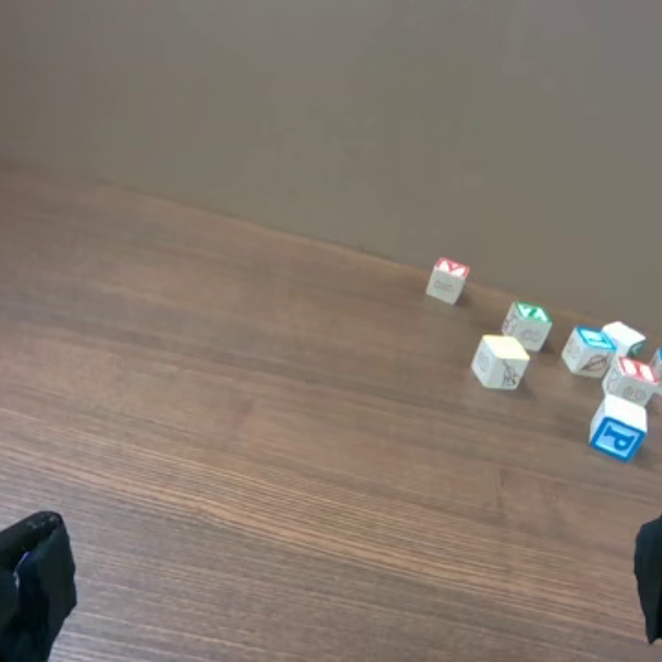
Compared with the jaws, the pale cube at pixel [501, 357] is off to the right.
In camera coordinates, the pale cube at pixel [501, 357] has a depth of 45.4 cm.
